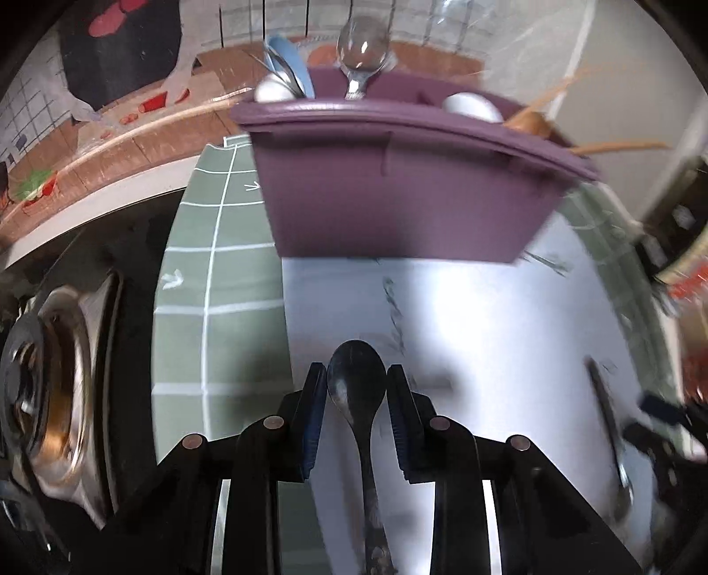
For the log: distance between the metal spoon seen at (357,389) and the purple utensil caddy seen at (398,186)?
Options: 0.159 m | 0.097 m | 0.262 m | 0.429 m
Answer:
0.097 m
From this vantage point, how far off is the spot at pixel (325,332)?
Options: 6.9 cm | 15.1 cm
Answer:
15.1 cm
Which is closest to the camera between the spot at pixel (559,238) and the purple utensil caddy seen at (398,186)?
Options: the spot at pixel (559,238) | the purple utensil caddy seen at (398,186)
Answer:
the purple utensil caddy seen at (398,186)
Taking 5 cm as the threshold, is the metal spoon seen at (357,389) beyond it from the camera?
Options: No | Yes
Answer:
Yes
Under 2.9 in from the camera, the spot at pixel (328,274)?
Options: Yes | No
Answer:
No
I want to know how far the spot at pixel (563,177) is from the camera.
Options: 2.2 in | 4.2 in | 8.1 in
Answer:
4.2 in
